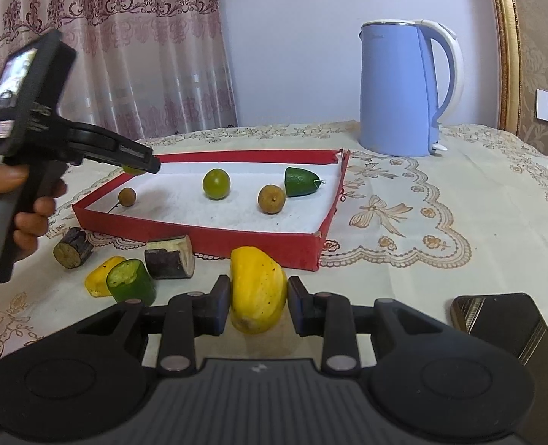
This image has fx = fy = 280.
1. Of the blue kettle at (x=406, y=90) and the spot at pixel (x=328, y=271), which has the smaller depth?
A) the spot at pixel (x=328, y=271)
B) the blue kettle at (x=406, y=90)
A) the spot at pixel (x=328, y=271)
